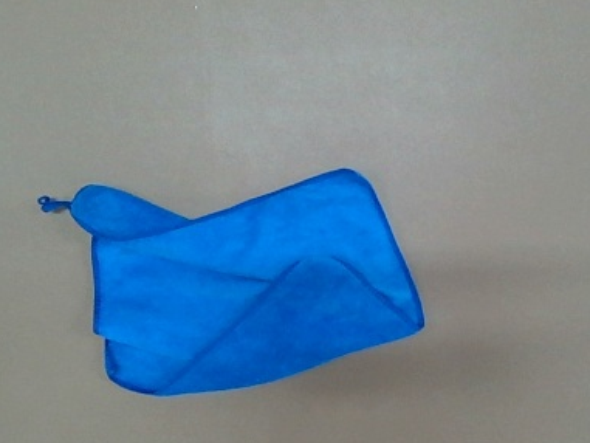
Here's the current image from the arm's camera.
Estimate how far point (485, 44) lies from point (53, 152) in the physical scene. (Unit: millimeters) about 393 mm
Point (85, 143) is how far from the camera, in millimeters? about 556 mm
How far back from the lens is point (538, 335), in millimeters? about 531 mm
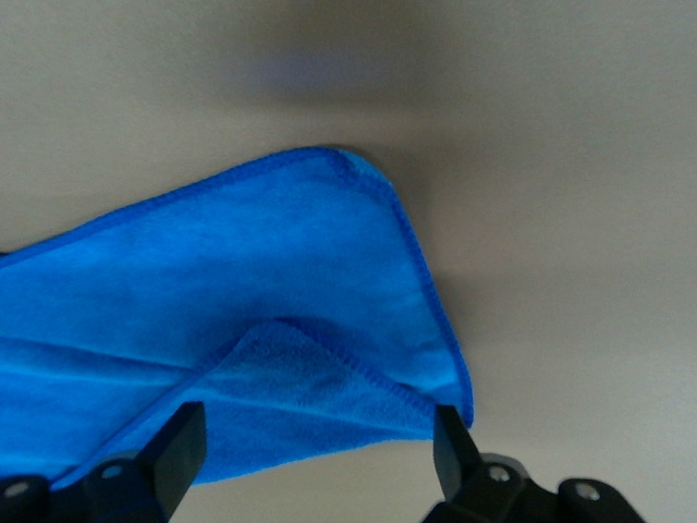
Estimate how far point (28, 260) lies from point (173, 224) in the physical scene. (Unit: millimeters) about 63 mm
Point (225, 337) is how far from the camera, in millimeters? about 190 mm
How far back from the lens is point (173, 224), in millimeters? about 161 mm
